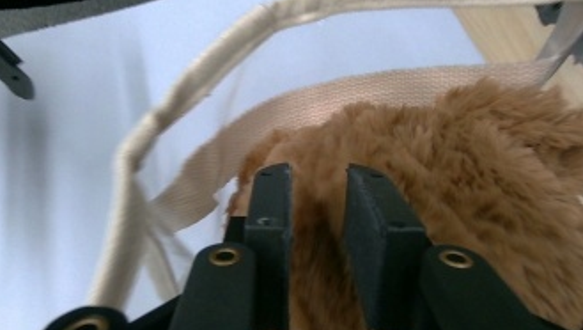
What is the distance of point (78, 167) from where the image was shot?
322 mm

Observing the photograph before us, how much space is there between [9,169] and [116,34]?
0.16 meters

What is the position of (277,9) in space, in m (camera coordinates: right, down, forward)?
(-0.005, -0.057, 0.141)

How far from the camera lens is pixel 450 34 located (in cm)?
36.2

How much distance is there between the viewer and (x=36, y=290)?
0.927 ft

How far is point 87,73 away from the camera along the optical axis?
0.36 metres

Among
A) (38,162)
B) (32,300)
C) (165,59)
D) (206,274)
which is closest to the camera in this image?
(206,274)

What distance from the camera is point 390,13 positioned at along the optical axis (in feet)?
1.22

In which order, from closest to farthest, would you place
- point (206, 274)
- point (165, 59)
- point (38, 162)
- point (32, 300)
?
1. point (206, 274)
2. point (32, 300)
3. point (38, 162)
4. point (165, 59)

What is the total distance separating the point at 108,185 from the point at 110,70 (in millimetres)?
118

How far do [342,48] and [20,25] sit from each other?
1319 mm

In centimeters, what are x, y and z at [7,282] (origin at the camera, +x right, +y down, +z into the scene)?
(-21.7, 9.0, 28.5)

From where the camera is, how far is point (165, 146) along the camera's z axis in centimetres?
32.4

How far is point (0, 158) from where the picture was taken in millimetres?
327

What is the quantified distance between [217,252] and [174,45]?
34.0 cm

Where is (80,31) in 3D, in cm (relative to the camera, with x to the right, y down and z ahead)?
(-21.2, -13.4, 37.9)

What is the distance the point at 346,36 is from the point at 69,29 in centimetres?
27.6

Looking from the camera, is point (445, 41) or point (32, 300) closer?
point (32, 300)

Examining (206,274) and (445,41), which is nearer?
(206,274)

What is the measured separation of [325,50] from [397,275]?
0.31 m

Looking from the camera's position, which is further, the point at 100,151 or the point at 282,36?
the point at 282,36

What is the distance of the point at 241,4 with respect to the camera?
15.06 inches

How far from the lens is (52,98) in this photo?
0.35m
